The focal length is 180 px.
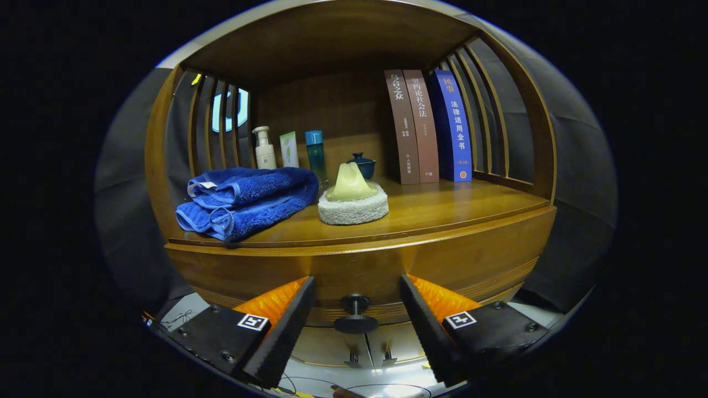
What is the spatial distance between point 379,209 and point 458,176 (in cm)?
21.9

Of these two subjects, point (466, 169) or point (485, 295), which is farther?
point (466, 169)

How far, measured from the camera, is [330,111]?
0.420 metres

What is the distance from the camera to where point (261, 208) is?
0.597ft

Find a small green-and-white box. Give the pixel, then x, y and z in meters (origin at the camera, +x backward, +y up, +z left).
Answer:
(289,149), at (-0.362, 0.145, 0.154)

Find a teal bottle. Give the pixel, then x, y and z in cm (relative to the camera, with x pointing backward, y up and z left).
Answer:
(316, 155), at (-37.2, 12.7, 9.2)

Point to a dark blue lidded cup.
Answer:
(362, 164)

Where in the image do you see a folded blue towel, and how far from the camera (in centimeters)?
[249,199], 17.2 centimeters

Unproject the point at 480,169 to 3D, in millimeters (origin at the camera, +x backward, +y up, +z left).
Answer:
(-309, 87, -254)

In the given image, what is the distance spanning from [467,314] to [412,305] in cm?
4.4

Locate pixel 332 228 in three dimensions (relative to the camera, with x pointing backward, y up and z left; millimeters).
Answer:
(-168, -23, 25)

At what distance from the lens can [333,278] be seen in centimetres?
13.1

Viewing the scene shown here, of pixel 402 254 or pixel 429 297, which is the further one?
pixel 402 254

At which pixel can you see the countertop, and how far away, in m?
[442,213], 0.170 m

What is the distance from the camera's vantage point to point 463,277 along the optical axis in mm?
132

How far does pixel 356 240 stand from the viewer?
0.466 ft

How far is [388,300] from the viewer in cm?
13.6

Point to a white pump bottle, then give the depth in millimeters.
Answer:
(264, 148), 352 millimeters

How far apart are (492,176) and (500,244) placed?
21.0 cm

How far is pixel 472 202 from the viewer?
0.617 ft

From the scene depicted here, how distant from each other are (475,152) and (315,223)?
34.6 cm

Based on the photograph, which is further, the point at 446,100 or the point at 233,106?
the point at 233,106

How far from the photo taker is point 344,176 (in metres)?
0.187
